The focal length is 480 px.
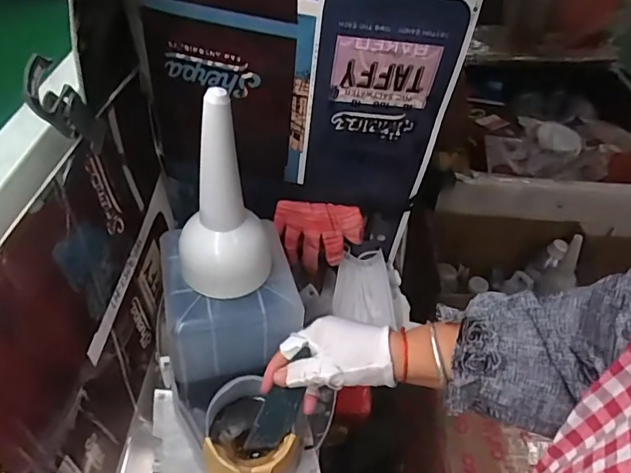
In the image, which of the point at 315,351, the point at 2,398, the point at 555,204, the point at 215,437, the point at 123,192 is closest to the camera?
the point at 2,398

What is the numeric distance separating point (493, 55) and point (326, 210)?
1552 millimetres

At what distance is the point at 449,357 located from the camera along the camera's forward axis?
40.7 cm

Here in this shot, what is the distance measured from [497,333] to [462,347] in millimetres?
31

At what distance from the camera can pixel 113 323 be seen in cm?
52.3

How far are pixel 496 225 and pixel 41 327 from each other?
127.9 cm

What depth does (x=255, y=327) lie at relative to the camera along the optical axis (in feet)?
1.581

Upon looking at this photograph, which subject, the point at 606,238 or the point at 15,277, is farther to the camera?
the point at 606,238

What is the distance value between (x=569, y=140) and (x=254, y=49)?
1.279 m

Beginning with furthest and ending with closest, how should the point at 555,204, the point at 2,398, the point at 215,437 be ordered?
the point at 555,204 > the point at 215,437 > the point at 2,398

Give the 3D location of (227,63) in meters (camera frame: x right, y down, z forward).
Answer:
(-0.092, -0.180, 0.504)

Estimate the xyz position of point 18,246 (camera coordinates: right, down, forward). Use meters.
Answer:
(-0.227, 0.007, 0.371)

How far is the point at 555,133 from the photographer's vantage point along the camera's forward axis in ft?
4.771

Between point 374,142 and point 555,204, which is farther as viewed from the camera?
point 555,204

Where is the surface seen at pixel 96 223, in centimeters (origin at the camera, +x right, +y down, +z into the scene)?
(-22.2, -1.3, 49.1)

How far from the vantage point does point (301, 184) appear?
62.0 cm

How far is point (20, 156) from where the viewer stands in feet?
1.279

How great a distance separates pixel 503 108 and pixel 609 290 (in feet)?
5.241

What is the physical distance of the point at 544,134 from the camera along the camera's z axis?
1.455 meters

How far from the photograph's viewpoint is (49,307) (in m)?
0.405

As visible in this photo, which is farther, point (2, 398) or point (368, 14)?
point (368, 14)

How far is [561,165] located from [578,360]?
130.7 cm

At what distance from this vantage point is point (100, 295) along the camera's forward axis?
495 millimetres
